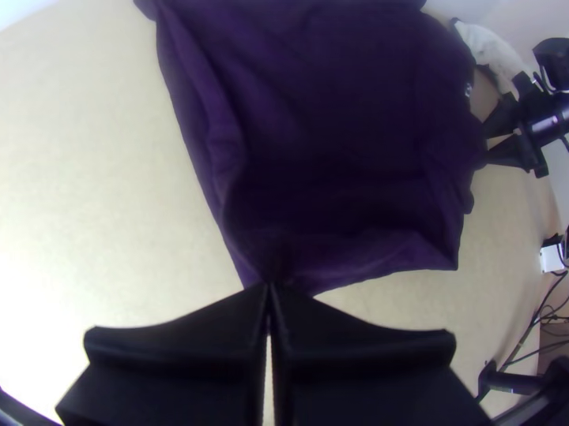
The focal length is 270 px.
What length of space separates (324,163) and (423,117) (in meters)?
0.183

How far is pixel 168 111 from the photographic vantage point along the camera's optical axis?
0.223m

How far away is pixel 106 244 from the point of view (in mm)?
180

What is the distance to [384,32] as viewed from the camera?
1.110 ft

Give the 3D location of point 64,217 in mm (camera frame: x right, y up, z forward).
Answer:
(-182, -3, 172)

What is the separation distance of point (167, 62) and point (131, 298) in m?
0.225

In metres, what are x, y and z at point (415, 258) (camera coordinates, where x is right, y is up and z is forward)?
(0.135, -0.046, 0.255)

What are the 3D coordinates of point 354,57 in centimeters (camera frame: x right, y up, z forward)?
(9.2, 19.9, 30.2)

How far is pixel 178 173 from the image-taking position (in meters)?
0.212

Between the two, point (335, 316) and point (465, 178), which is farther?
point (465, 178)

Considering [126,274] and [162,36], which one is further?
[162,36]

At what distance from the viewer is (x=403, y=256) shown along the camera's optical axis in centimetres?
25.0

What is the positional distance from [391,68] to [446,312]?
32.1 centimetres

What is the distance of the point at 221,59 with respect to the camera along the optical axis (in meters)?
0.241

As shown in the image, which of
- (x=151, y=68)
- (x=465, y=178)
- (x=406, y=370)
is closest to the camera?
(x=406, y=370)

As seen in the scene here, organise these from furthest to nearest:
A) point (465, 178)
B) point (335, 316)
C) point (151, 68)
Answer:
point (465, 178) > point (151, 68) > point (335, 316)

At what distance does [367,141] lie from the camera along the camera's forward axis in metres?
0.277

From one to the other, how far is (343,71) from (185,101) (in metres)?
0.187

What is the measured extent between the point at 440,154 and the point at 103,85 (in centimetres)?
40.0

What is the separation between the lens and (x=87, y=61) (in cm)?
20.9

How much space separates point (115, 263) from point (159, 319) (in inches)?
2.17

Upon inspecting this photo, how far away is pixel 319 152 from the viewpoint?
0.836ft

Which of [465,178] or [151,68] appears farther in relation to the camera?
[465,178]
